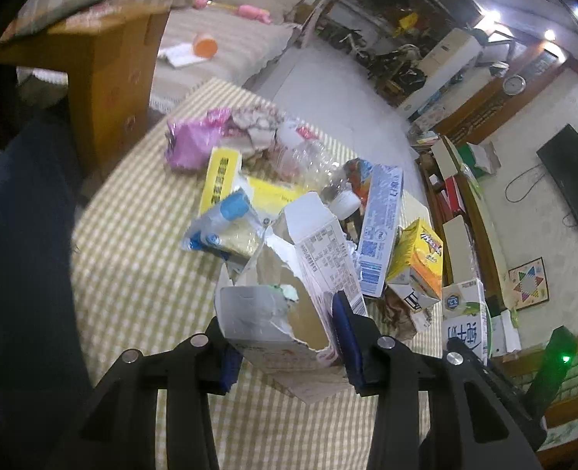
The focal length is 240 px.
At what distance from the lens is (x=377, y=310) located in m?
0.265

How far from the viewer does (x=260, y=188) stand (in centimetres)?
21.5

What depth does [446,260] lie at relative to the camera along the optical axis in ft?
4.232

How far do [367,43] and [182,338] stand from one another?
4.871m

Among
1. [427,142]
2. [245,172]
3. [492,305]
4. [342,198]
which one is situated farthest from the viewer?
[427,142]

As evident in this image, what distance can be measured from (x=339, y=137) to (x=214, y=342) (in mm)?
1496

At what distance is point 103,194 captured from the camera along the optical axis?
0.555 ft

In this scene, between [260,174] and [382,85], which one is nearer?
[260,174]

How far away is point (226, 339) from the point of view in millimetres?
75

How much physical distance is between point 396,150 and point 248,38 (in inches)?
62.03

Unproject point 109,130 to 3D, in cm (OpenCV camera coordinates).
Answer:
(-19.2, -11.2, 18.1)

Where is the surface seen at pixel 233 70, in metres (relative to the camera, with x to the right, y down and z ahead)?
(-0.145, -0.424, 0.494)

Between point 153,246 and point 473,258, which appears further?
point 473,258

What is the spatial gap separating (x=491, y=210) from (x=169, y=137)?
208.5 centimetres

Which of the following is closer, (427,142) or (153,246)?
(153,246)

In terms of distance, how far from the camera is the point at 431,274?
0.698ft

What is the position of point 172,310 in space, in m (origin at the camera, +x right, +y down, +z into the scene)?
(-0.092, 0.059, 0.166)

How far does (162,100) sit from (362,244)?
401 millimetres

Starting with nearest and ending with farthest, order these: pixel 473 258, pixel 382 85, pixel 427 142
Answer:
pixel 473 258 → pixel 427 142 → pixel 382 85

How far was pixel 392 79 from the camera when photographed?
2.323 m

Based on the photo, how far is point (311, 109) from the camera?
4.556 feet

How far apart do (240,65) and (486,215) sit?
169.7 cm

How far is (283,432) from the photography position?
0.154 metres
